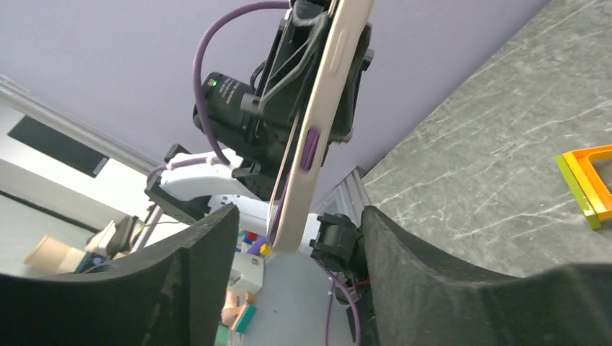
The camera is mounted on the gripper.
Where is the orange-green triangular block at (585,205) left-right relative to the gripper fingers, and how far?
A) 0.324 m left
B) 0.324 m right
B)
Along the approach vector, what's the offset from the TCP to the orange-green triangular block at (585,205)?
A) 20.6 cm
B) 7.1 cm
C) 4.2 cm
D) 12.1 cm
D)
